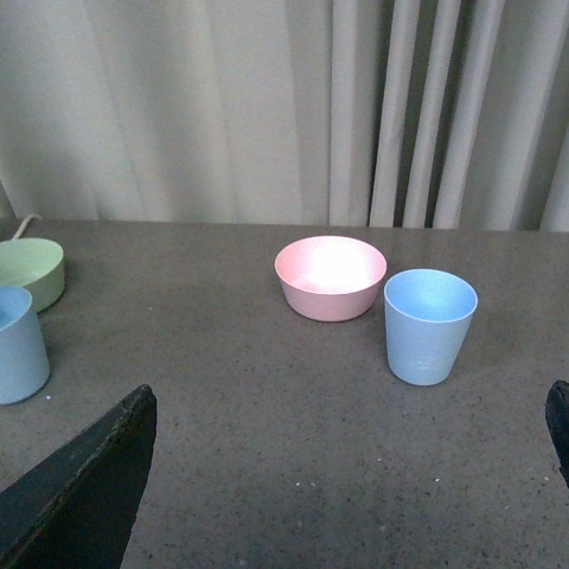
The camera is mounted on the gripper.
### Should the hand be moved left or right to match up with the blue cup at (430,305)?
right

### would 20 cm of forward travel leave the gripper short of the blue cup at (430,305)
yes

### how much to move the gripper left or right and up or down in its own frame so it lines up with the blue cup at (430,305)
right by 10.1 cm, down by 16.0 cm

